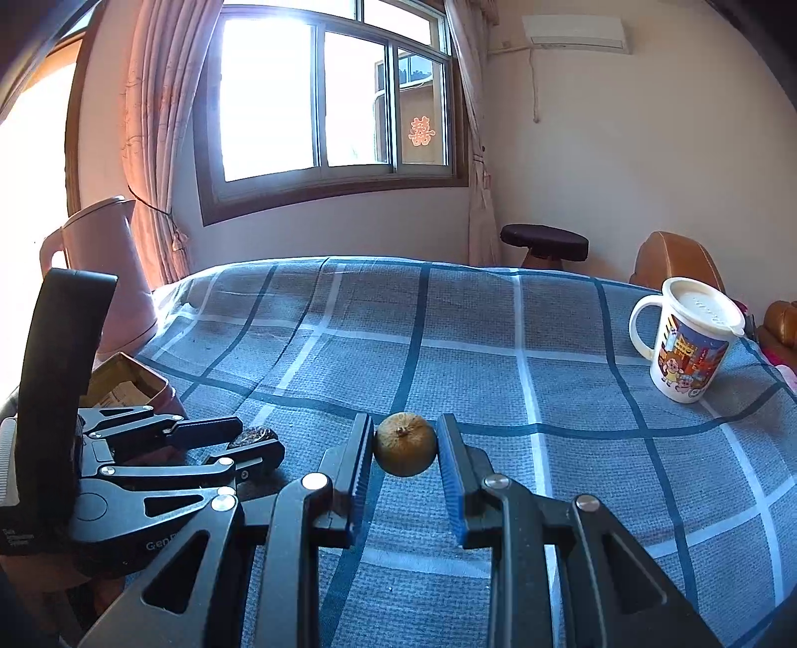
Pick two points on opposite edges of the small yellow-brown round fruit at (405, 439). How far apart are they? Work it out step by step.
Physical span ~ 2.6 cm
Opposite edges: (405, 411), (405, 477)
Span in the image = 477 - 411 = 66 px
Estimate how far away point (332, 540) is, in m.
0.065
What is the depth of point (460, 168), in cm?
198.3
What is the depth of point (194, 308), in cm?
37.9
